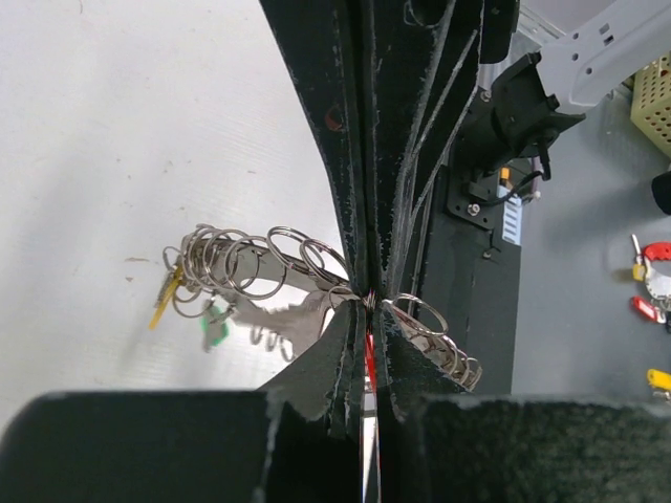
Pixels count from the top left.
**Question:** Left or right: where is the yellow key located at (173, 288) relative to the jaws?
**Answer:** Left.

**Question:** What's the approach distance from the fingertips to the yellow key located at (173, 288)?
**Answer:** 0.123m.

